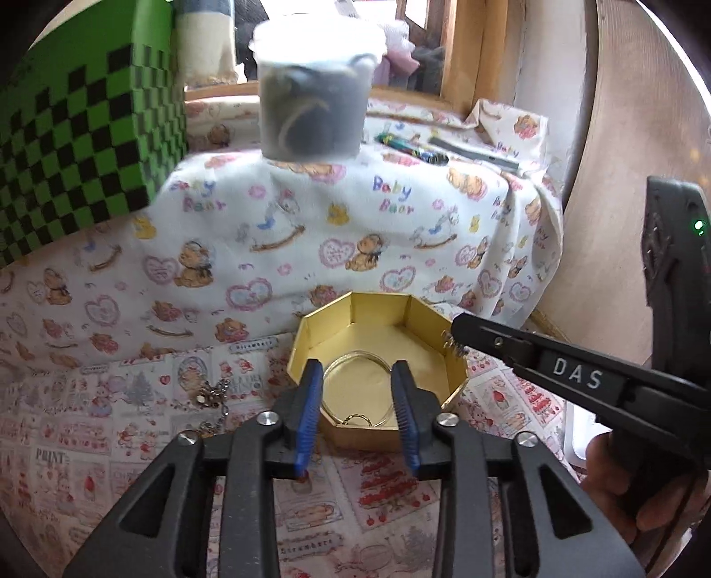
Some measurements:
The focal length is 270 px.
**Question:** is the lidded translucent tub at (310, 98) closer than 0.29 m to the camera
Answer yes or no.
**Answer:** Yes.

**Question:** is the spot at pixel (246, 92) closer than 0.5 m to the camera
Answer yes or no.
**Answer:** Yes.

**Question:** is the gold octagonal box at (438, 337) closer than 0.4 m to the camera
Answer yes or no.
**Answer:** Yes.

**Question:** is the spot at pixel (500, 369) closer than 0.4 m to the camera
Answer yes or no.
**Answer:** Yes.

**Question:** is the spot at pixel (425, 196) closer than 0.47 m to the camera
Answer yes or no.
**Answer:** Yes.

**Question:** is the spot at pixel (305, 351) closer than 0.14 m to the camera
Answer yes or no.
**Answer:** No.

